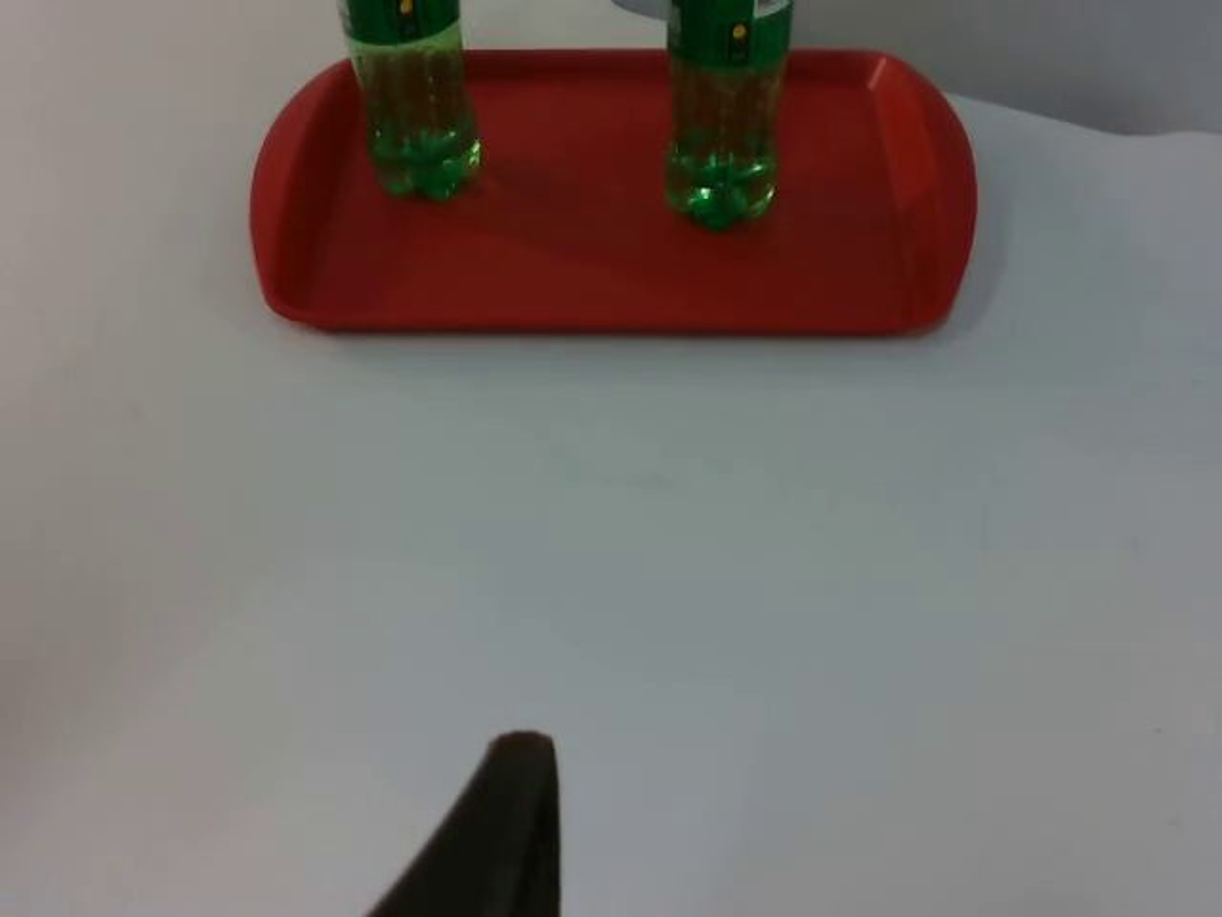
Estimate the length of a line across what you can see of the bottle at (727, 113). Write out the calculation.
Physical size ≈ 5.2 cm
Edges: (675, 113), (776, 114)
Size in the image = √((776 − 675)² + (114 − 113)²) = 101 px
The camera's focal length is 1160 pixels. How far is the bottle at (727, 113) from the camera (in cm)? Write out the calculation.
Distance = focal length × physical size / size in the image = 1160 × 5.2 / 101 = 59.7 cm
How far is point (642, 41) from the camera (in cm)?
77.9
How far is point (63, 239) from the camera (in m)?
0.649
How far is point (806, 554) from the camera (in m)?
0.496
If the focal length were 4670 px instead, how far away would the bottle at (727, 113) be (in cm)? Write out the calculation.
Distance = focal length × physical size / size in the image = 4670 × 5.2 / 101 = 240.4 cm
